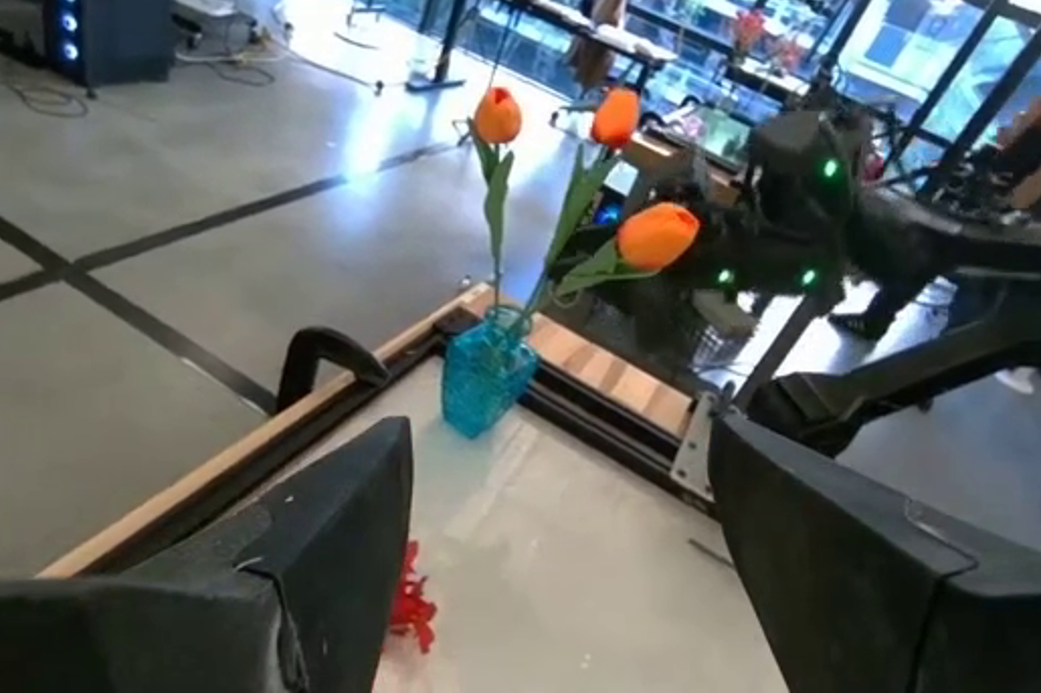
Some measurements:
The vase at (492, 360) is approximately 110 millimeters in width.
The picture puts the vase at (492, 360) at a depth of 582 millimeters.
